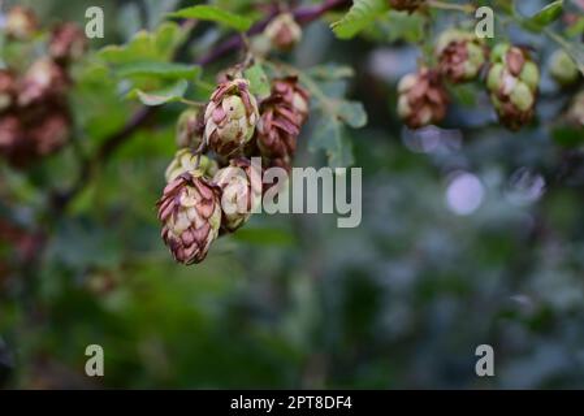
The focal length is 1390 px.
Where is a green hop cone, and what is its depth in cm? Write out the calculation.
Position in the image: (190, 216)
Edges: (187, 263), (193, 172)
Apparent size = sqrt((193 - 187)^2 + (263 - 172)^2) = 91 px
Physical size: about 3.1 cm
Depth = focal length * physical size / apparent size = 1390 * 3.1 / 91 = 47.4 cm
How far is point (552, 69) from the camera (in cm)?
61.5
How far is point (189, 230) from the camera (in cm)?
47.0
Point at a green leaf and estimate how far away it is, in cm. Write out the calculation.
Position in the image: (159, 69)
Edges: (117, 69), (200, 70)
Apparent size = sqrt((200 - 117)^2 + (70 - 69)^2) = 83 px
Physical size: about 3.2 cm
Depth = focal length * physical size / apparent size = 1390 * 3.2 / 83 = 53.6 cm
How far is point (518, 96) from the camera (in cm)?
53.0
